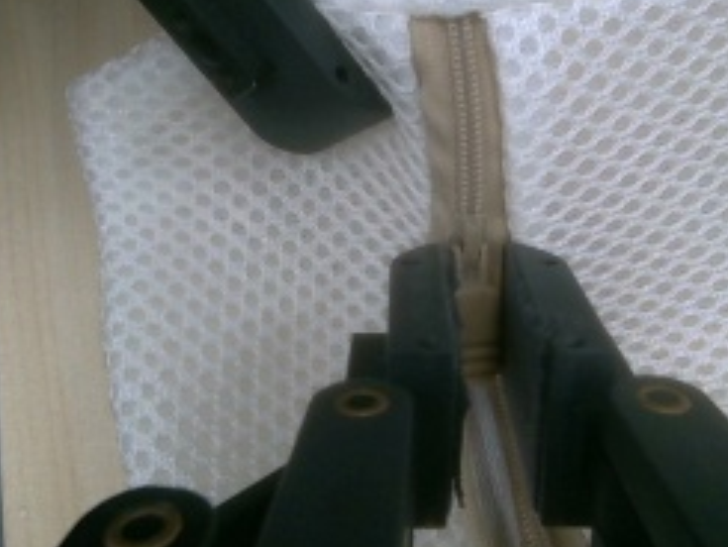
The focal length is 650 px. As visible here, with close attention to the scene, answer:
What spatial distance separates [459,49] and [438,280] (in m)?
0.045

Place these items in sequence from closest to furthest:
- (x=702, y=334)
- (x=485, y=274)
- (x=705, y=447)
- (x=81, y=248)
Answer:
(x=705, y=447)
(x=485, y=274)
(x=702, y=334)
(x=81, y=248)

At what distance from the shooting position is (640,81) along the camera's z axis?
0.405 ft

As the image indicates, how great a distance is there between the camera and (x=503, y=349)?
9.0 cm

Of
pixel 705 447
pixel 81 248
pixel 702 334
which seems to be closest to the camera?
pixel 705 447

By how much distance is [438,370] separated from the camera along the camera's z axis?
0.070 metres

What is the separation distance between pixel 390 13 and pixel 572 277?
0.188ft

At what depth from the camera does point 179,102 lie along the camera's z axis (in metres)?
0.137

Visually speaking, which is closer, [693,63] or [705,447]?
[705,447]

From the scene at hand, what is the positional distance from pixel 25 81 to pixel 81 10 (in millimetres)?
23

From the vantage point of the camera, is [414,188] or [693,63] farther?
[693,63]

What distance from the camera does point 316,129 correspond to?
114 millimetres

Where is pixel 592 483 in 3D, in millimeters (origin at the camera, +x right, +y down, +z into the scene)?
(25, 23, 70)

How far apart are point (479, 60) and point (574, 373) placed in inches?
2.41

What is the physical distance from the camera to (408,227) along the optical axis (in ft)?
0.338

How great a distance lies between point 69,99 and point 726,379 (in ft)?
0.489

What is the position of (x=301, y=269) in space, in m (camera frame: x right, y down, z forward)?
(-0.011, -0.001, 0.117)

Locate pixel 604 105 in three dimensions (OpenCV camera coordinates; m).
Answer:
(0.048, -0.033, 0.123)

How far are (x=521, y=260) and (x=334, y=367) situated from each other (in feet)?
0.130

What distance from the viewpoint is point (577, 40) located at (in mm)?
123

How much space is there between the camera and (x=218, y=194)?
13.4cm

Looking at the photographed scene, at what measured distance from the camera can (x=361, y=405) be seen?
67 mm

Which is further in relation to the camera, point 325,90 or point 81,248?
point 81,248
